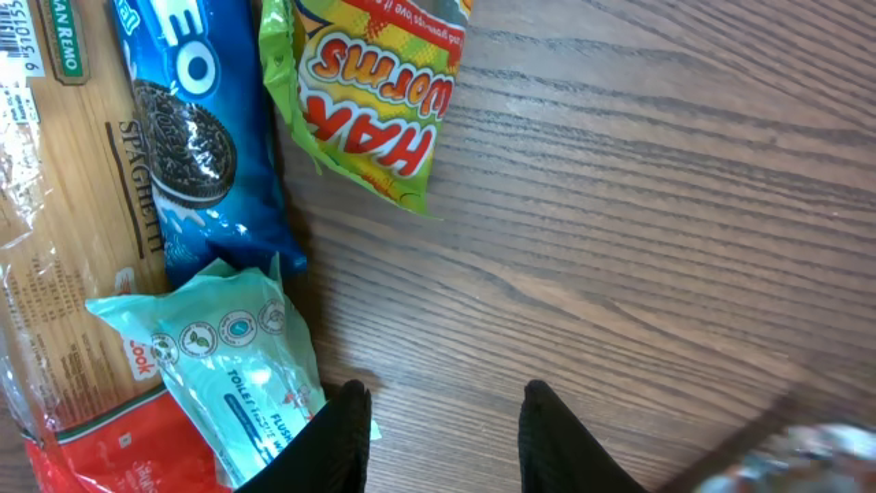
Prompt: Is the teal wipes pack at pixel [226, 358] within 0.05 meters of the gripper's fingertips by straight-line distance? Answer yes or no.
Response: no

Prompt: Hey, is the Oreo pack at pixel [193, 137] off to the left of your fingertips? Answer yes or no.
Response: yes

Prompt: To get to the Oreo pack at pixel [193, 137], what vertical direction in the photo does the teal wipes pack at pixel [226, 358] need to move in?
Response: up

